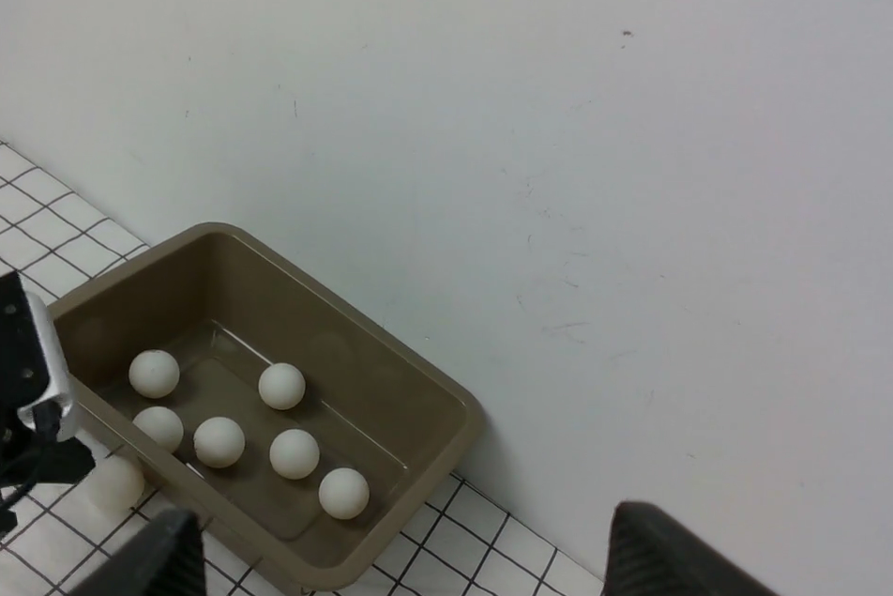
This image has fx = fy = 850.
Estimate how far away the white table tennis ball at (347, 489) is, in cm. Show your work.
Actual span ≈ 3.8 cm
Endpoints: (326, 511), (361, 476)
Span in pixels = √((361 - 326)² + (511 - 476)²) = 49 px
Distance from the camera = focal length × actual span / span in pixels = 850 × 3.8 / 49 = 65.9 cm
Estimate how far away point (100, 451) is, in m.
0.664
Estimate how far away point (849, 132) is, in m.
0.447
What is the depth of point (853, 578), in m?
0.582
